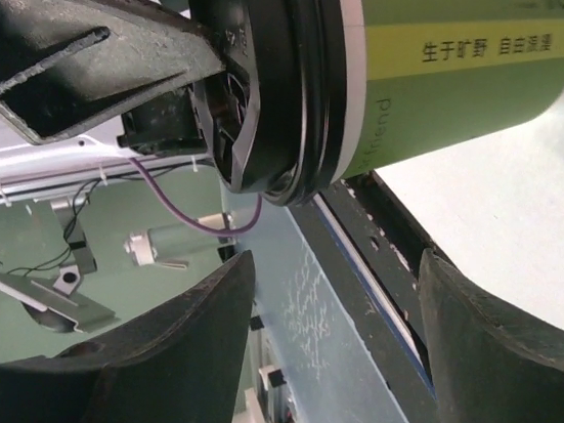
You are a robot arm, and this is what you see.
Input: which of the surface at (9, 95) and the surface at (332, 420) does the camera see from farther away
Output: The surface at (332, 420), by depth.
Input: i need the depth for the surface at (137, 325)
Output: I'd say 3.6 inches.
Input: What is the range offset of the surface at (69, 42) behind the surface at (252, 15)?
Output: That's about 2.1 inches.
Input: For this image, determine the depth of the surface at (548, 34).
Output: 4.6 inches or so.
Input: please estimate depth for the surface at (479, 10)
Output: Somewhere near 4.1 inches.
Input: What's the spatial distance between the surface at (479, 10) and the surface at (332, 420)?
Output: Looks like 20.7 inches.
